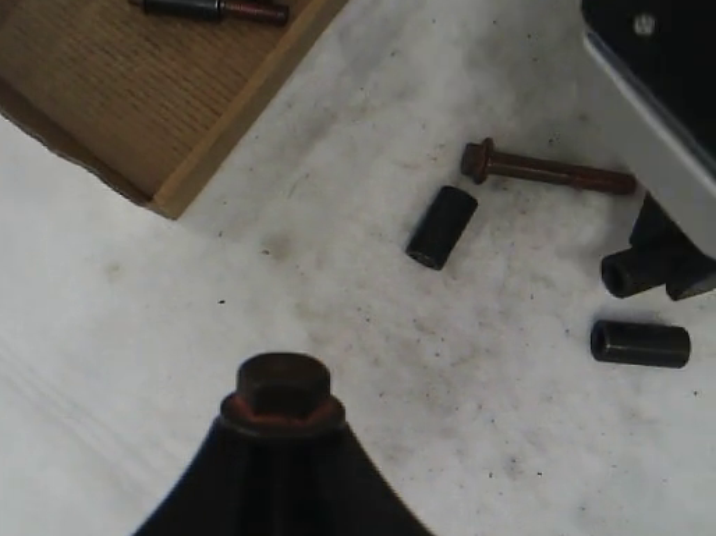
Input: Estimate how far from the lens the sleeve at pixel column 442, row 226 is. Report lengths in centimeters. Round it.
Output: 29
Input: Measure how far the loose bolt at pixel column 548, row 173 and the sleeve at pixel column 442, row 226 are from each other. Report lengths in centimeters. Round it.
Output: 5
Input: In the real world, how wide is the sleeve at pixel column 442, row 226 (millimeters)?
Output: 18
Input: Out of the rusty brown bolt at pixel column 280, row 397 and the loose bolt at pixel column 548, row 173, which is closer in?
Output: rusty brown bolt
